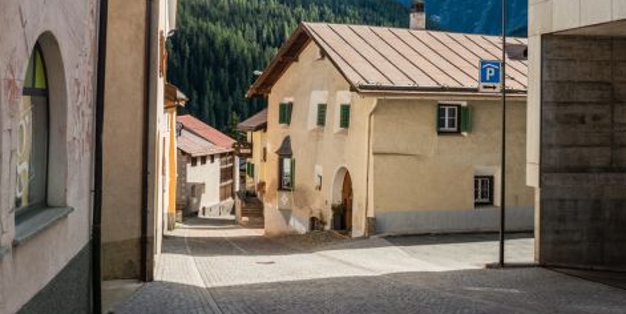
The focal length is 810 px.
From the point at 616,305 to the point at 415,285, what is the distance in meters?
3.71

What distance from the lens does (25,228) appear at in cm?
705

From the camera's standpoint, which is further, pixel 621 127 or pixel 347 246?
pixel 347 246

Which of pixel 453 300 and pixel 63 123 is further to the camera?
pixel 453 300

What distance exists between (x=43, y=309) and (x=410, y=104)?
19.6 metres

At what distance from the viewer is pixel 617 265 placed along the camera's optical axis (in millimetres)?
19298

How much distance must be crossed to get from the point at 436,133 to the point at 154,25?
1378 centimetres

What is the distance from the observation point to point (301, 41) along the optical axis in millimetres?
31699

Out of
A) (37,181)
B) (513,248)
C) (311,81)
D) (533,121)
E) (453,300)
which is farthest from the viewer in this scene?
(311,81)

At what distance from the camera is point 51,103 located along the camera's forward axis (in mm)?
8457

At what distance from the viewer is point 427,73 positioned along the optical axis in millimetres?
27017

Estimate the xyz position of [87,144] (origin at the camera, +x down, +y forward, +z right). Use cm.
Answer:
(-16, 964, -269)

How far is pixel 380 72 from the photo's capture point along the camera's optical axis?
26381 millimetres

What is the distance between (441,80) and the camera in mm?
26596

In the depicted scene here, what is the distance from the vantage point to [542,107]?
18420 millimetres

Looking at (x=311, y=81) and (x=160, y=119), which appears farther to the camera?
(x=311, y=81)

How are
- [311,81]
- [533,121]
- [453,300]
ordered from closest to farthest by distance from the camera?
1. [453,300]
2. [533,121]
3. [311,81]

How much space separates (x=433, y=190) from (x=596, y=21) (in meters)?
10.8

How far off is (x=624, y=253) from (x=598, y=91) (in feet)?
12.9

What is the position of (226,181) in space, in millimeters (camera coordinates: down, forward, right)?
(2207, 74354, -7900)

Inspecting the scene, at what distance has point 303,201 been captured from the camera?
106ft

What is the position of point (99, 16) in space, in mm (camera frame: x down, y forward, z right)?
(-1766, 10081, -2692)

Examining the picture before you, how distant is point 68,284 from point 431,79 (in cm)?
1931
